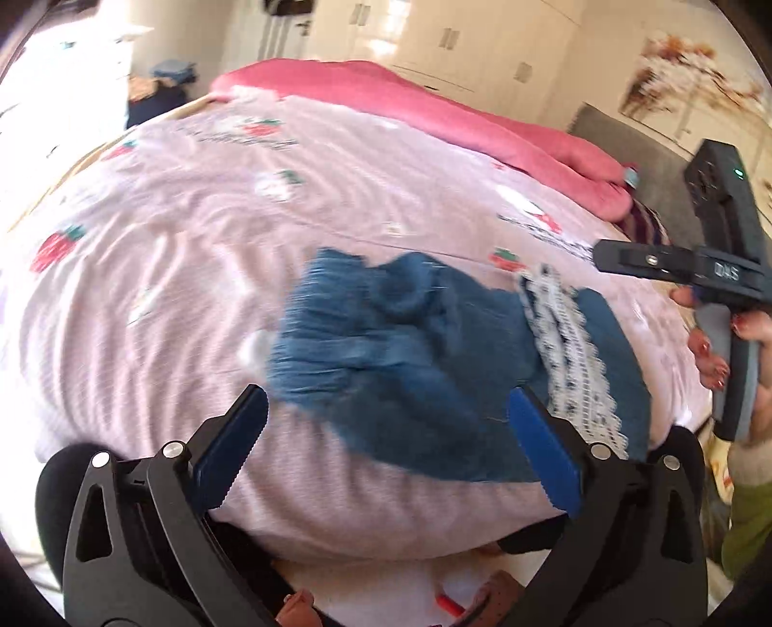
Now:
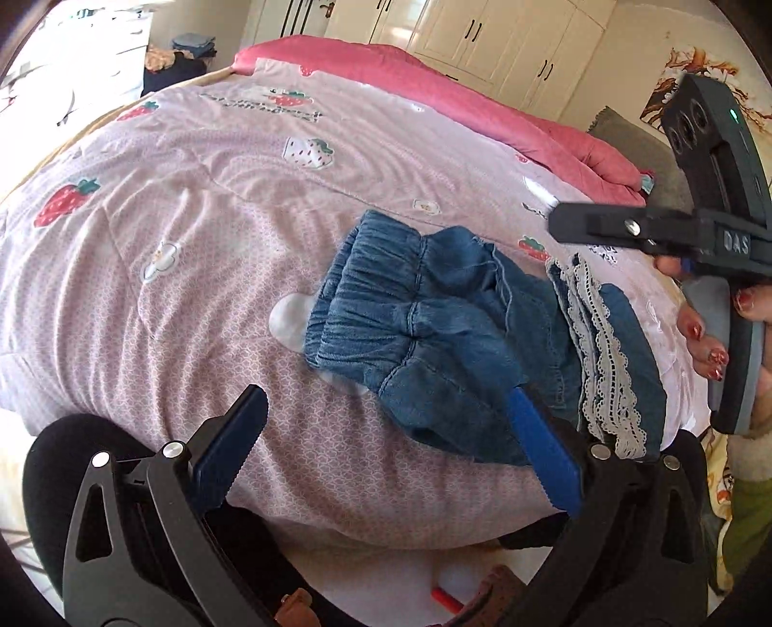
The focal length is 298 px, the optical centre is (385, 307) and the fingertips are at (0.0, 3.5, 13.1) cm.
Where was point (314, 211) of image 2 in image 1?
[281, 247]
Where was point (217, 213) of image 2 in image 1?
[191, 256]
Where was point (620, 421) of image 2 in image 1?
[595, 429]
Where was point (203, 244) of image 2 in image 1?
[180, 287]
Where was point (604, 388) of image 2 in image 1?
[576, 397]
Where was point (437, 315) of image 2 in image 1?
[375, 348]
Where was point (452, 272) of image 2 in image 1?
[404, 300]
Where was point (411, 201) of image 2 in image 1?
[378, 226]
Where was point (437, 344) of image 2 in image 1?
[378, 374]
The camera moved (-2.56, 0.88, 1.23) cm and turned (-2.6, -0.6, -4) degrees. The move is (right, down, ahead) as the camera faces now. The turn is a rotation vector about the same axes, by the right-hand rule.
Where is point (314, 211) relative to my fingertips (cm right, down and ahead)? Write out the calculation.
In image 1: (281, 247)
Lens distortion: too large to triangulate
Depth by eye: about 22.7 cm
Right of the camera: about -5.7 cm
Down from the camera: about -7.8 cm
From the fingertips = (right, down, depth) - fingertips = (-5.7, -7.8, 22.7) - (0.0, 3.5, 13.1) = (-5.7, -11.3, 9.6) cm
Is that point where the fingertips would close? no
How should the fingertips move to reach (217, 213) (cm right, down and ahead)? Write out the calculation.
In image 1: (191, 256)
Lens distortion: too large to triangulate
Depth by eye: about 18.6 cm
Right of the camera: about -12.3 cm
Down from the camera: about -7.0 cm
From the fingertips = (right, down, depth) - fingertips = (-12.3, -7.0, 18.6) - (0.0, 3.5, 13.1) = (-12.3, -10.5, 5.5) cm
Is that point where the fingertips would close? no
